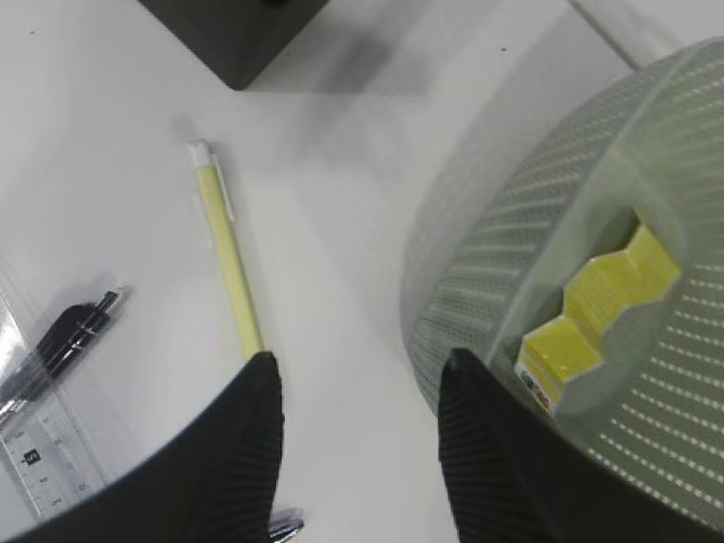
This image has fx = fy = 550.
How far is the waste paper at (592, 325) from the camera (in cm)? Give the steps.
Actual size ≈ 11.0 cm
Edge pixels: (535, 397), (660, 241)
Apparent size = √((660 − 535)² + (397 − 241)²) = 200 px
Depth = focal length × actual size ÷ apparent size = 550 × 11.0 ÷ 200 = 30.2 cm
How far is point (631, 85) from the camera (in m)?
0.238
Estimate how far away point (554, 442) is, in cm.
8.2
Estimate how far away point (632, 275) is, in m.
0.304
